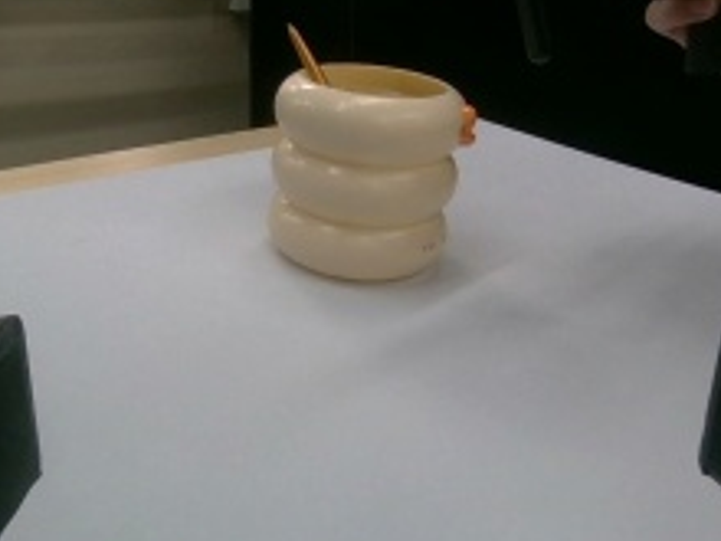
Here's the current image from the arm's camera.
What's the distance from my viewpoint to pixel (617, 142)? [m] 1.126 m
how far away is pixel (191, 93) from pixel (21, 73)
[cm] 46.7 cm
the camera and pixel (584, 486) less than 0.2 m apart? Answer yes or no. no
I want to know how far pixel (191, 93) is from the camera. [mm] 1862 mm
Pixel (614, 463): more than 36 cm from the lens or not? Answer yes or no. no
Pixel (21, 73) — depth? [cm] 149.8 cm
